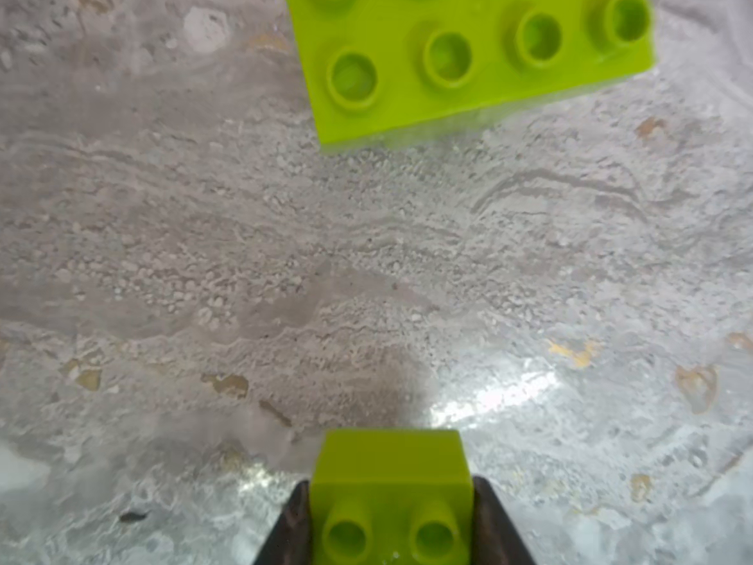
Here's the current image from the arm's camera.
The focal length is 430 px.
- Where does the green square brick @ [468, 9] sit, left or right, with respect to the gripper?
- Right.
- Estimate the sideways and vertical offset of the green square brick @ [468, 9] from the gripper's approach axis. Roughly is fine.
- Right 1 cm / up 9 cm.
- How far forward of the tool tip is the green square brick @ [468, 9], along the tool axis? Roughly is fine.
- 2 cm.
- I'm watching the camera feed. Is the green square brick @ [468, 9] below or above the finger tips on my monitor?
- Above.
